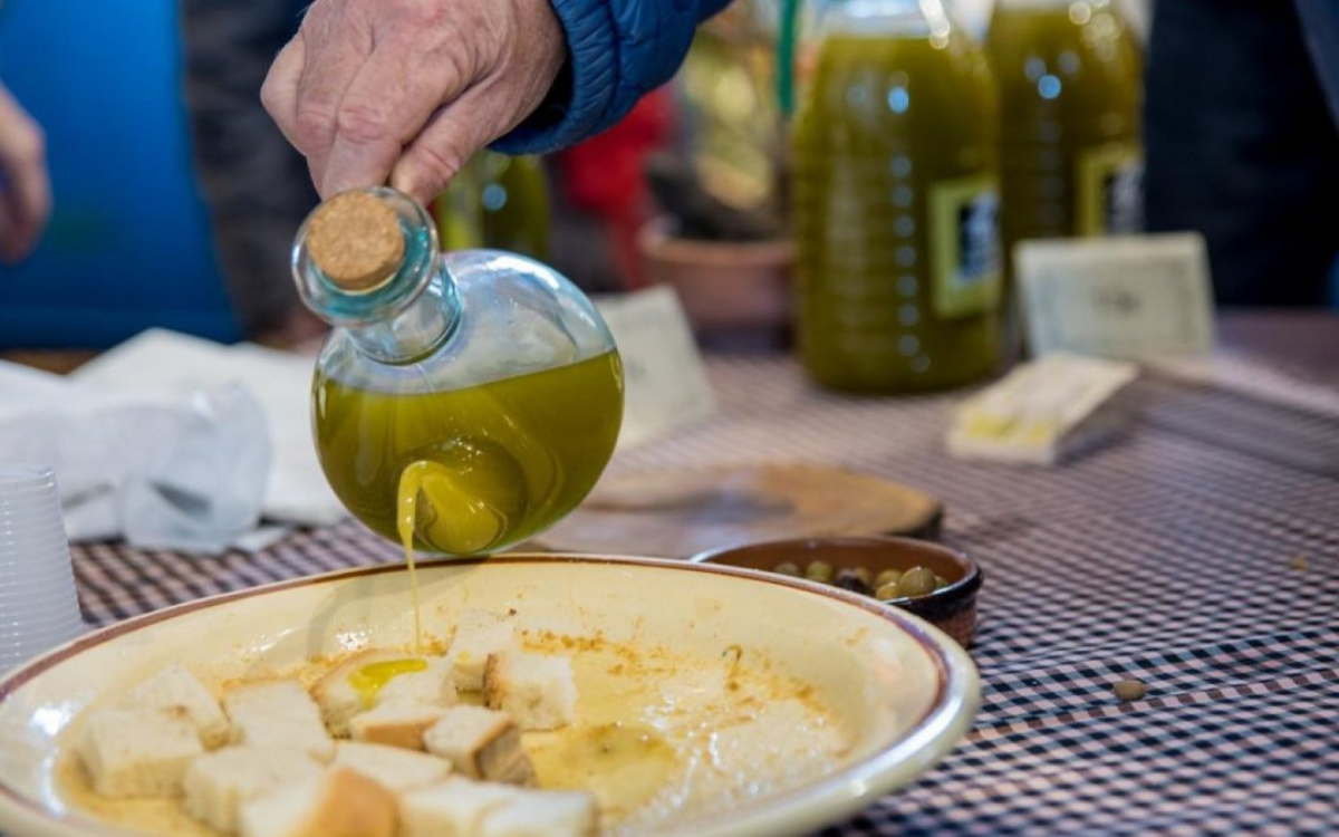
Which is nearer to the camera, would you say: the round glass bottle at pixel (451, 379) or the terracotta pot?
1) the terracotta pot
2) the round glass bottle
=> 2)
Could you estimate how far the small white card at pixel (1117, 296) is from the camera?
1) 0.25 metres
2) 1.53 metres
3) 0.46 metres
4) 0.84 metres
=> 2)
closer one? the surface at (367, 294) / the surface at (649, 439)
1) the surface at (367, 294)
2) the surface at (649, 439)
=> 1)
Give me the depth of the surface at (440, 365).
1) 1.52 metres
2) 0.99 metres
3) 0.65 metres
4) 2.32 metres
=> 2)
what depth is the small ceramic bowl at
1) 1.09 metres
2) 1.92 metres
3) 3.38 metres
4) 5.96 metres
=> 1)
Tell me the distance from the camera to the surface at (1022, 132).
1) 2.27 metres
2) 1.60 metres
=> 2)
